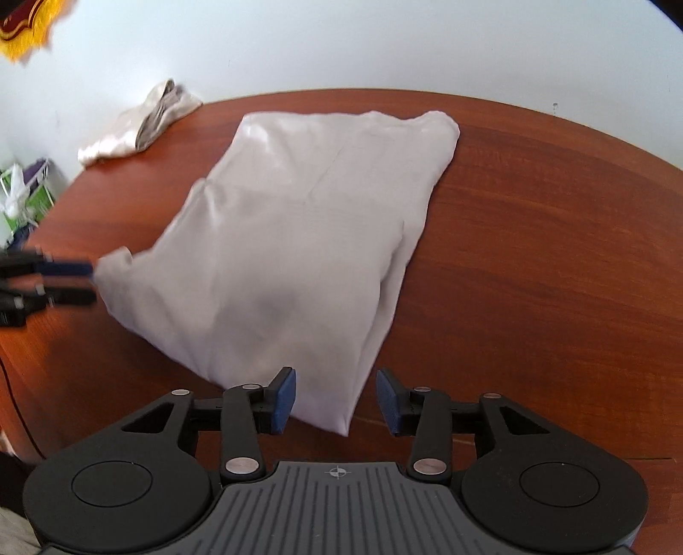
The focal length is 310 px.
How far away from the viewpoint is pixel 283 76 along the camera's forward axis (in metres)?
0.473

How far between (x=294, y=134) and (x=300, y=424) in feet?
1.170

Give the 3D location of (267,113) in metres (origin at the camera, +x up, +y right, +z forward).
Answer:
(0.273, -0.101, 0.407)

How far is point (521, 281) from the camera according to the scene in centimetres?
23.0

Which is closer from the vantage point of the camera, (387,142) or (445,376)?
(445,376)

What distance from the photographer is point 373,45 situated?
1.255 feet

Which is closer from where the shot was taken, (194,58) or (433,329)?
(433,329)

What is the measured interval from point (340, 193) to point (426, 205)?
0.087 metres

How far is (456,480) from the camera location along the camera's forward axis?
0.177ft

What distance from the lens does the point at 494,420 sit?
0.074 meters

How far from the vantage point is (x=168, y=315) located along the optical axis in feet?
0.745

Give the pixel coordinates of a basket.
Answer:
[25, 196]

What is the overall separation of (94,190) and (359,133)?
0.524 m

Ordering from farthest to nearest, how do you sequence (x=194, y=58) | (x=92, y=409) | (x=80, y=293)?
(x=194, y=58)
(x=92, y=409)
(x=80, y=293)

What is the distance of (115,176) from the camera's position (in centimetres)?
47.5

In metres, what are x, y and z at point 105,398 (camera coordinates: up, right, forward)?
(-0.093, -0.216, 0.233)

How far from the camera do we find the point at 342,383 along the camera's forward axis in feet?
0.643

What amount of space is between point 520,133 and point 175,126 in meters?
0.626
